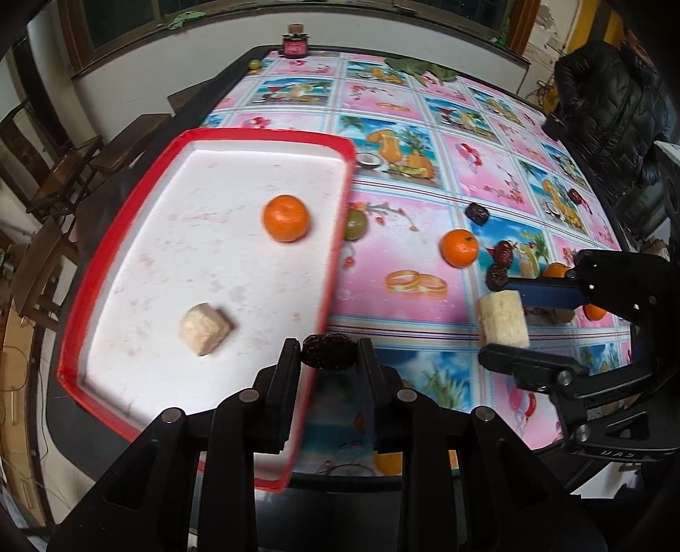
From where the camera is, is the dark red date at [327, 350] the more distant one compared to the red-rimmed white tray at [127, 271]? No.
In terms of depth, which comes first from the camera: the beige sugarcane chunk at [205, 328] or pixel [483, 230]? beige sugarcane chunk at [205, 328]
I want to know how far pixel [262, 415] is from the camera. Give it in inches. 2.8
